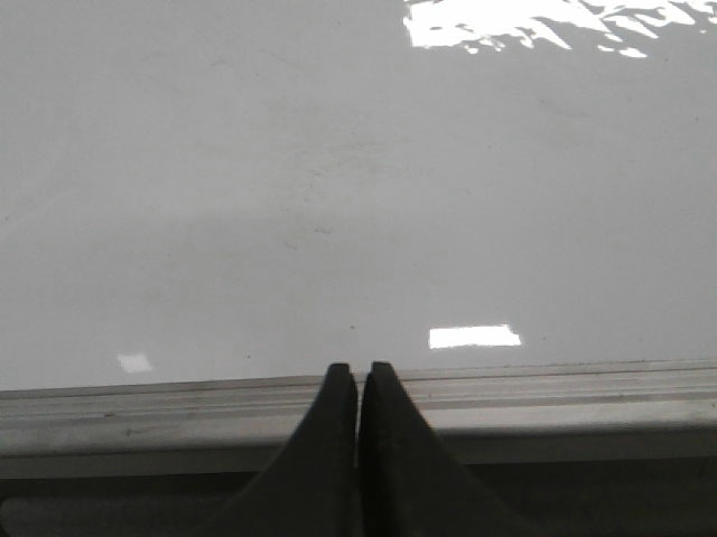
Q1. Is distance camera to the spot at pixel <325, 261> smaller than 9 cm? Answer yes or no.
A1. no

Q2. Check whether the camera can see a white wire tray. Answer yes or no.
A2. no

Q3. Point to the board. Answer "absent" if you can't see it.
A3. <336, 201>

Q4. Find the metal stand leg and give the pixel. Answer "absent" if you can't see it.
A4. absent

